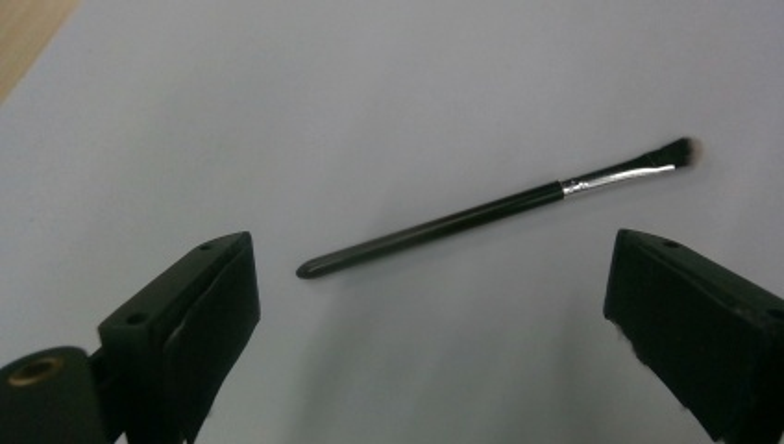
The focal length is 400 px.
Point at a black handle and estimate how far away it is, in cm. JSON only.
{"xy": [540, 197], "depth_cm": 14.9}
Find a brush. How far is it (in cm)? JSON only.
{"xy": [673, 156], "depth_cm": 14.7}
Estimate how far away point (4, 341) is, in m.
0.166
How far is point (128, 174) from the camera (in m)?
0.171
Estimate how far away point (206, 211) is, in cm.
16.5
